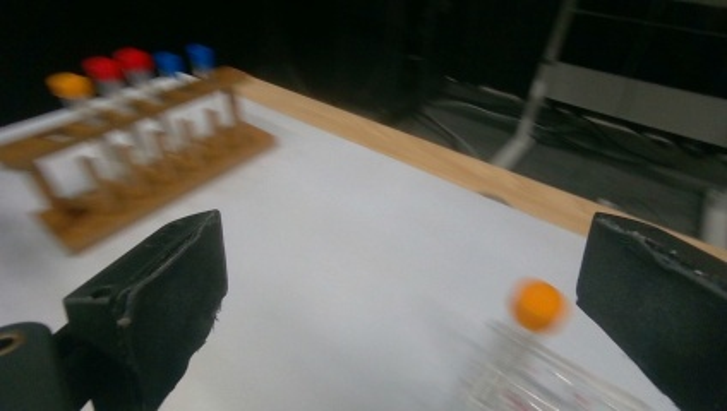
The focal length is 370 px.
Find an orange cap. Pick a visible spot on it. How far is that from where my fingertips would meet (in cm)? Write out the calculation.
Where the fingertips would meet: at (392, 234), depth ≈ 11.2 cm
Orange cap: at (539, 307), depth ≈ 15.6 cm
Forward = object depth - fingertip depth = 15.6 - 11.2 = 4.4 cm
Right of the fingertips ≈ 6.6 cm
Down from the fingertips ≈ 3.4 cm
Straight-line distance = sqrt(forward^2 + right^2 + down^2) = sqrt(4.4^2 + 6.6^2 + 3.4^2) = 8.6 cm
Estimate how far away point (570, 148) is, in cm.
170.2
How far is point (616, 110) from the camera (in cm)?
141.9
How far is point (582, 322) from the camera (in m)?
0.29
